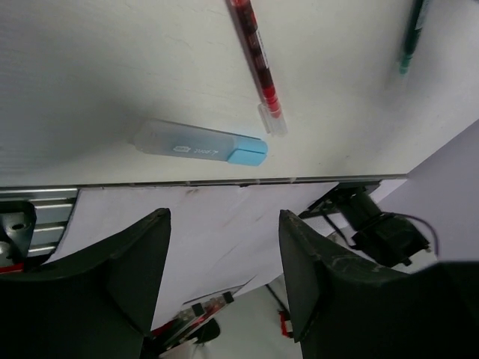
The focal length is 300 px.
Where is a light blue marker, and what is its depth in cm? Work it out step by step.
Pixel: (200, 148)
Opposite edges: (199, 158), (202, 128)
Size in the image = √((202 − 199)² + (158 − 128)²) = 30 px
True size ≈ 2.2 cm
Depth = focal length × true size / size in the image = 300 × 2.2 / 30 = 22.0 cm
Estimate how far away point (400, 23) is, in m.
0.22
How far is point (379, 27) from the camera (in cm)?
21.4
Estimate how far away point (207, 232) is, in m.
0.38
